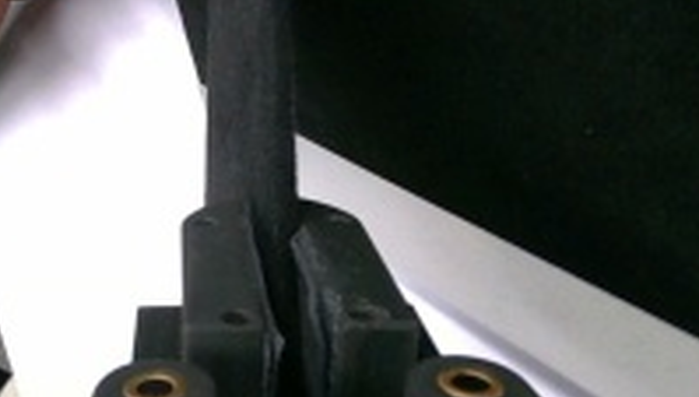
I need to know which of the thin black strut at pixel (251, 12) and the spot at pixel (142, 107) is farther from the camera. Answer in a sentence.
Of the thin black strut at pixel (251, 12) and the spot at pixel (142, 107), the one with the larger depth is the spot at pixel (142, 107).
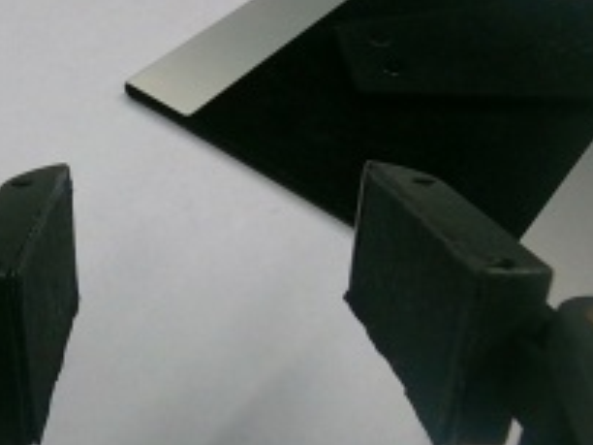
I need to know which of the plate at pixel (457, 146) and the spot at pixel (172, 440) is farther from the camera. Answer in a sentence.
Of the plate at pixel (457, 146) and the spot at pixel (172, 440), the one with the larger depth is the plate at pixel (457, 146).
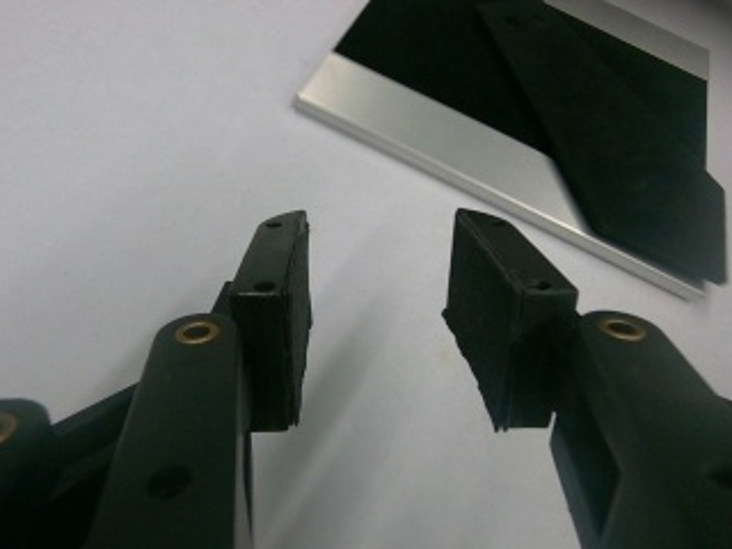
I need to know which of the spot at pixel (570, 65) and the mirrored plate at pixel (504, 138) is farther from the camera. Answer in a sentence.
Of the spot at pixel (570, 65) and the mirrored plate at pixel (504, 138), the one with the larger depth is the spot at pixel (570, 65).
